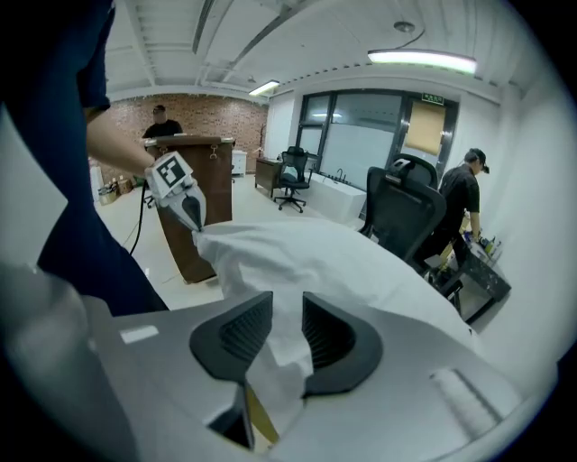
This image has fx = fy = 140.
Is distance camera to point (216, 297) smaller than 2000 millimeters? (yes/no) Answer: yes
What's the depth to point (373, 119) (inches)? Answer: Looks like 78.1 inches.
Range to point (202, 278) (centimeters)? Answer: About 82.4 centimeters.
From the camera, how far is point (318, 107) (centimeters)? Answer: It's roughly 278.6 centimeters from the lens.
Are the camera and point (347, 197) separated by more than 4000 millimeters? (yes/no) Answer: no
